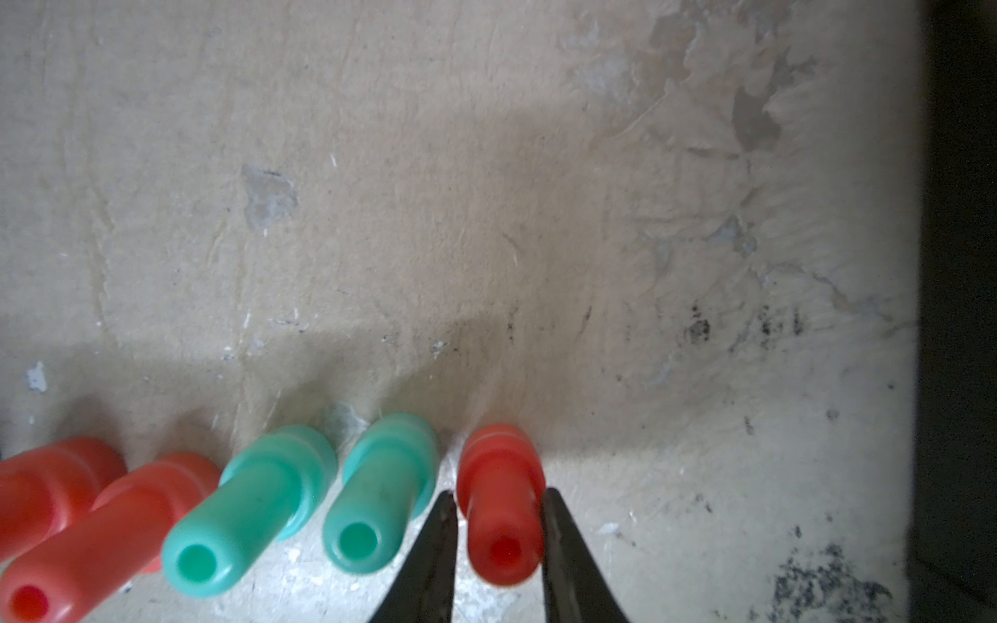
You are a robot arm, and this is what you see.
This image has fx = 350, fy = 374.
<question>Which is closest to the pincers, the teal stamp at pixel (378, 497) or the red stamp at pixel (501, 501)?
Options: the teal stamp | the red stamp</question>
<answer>the red stamp</answer>
